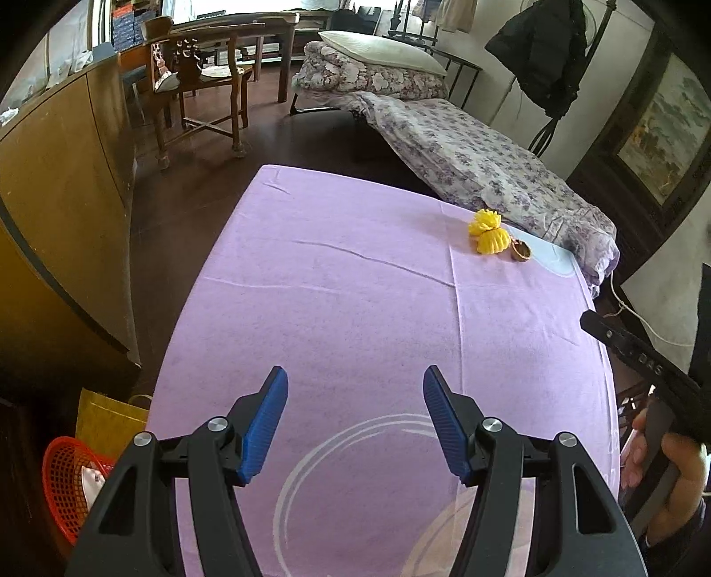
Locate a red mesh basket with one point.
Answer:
(66, 484)

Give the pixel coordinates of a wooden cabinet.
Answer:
(58, 199)

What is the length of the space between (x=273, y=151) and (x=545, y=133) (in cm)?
144.2

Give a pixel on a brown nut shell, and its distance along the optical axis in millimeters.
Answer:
(521, 251), 288 millimeters

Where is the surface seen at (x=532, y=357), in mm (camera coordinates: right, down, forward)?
(169, 54, 221)

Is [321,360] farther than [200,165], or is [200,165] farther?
[200,165]

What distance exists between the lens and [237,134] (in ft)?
3.286

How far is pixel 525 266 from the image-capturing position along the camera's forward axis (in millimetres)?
289

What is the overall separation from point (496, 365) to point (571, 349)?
0.421 feet

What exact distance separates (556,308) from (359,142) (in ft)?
4.216

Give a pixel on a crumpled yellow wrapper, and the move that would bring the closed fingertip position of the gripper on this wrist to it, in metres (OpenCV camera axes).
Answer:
(489, 233), offset (0.142, -0.108, 0.132)

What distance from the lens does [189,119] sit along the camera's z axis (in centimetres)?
106.7

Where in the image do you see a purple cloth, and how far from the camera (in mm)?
[355, 310], 212 mm

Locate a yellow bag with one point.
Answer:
(106, 421)

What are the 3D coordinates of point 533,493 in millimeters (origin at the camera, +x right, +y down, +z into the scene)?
(150, 162, 151)

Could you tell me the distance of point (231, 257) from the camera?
8.48 inches

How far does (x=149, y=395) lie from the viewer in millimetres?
548

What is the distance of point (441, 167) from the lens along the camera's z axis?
789mm

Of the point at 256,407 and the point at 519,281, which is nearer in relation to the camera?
the point at 256,407

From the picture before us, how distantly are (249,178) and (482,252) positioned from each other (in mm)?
1079

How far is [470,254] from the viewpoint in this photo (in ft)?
0.898

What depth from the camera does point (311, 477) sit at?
143 mm

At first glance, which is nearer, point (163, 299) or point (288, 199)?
point (288, 199)
